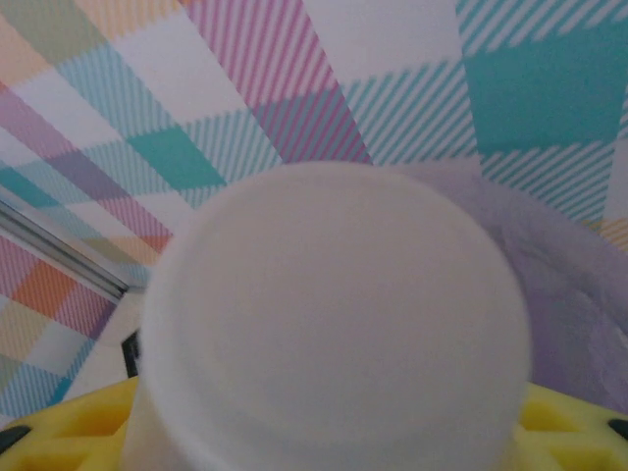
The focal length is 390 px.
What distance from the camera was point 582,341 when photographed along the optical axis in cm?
18.7

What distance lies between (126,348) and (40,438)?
0.679m

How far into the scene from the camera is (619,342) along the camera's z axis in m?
0.170

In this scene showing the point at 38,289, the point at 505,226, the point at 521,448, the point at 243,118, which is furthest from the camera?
the point at 38,289

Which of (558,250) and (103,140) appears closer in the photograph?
(558,250)

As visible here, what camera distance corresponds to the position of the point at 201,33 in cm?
28.4

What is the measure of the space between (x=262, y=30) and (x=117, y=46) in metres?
0.136

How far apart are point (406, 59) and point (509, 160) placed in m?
0.117

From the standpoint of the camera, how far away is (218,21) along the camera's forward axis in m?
0.272

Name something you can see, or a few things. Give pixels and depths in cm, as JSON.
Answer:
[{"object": "bin", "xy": [579, 285], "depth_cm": 18.8}]

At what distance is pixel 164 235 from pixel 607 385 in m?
0.562

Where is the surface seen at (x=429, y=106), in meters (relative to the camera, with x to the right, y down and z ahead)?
(0.087, -0.095, 0.280)

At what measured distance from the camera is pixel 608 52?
0.219m

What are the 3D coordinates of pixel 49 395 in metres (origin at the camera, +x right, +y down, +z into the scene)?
(-0.514, 0.315, 0.755)

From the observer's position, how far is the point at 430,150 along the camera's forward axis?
0.313 meters

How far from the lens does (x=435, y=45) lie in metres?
0.243

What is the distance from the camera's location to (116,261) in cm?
76.1

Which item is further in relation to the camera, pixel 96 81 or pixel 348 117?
pixel 96 81
